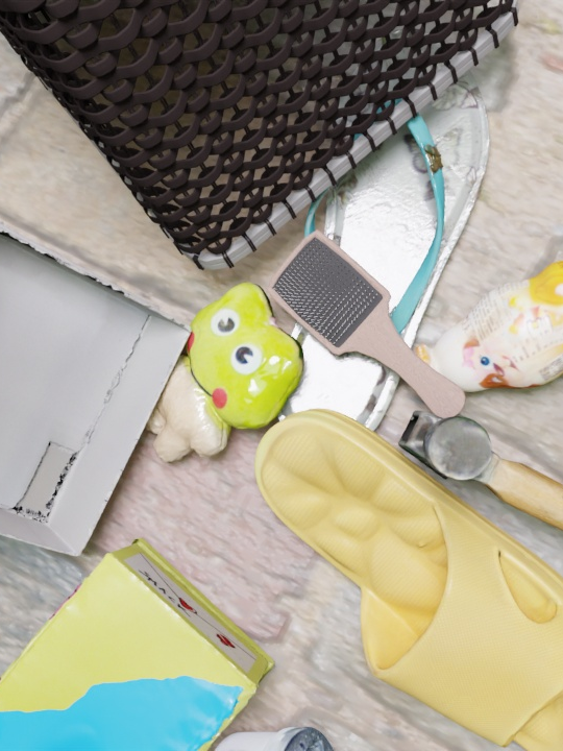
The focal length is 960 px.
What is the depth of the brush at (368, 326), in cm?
55.7
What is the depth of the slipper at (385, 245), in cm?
58.1
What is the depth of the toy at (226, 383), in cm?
58.9
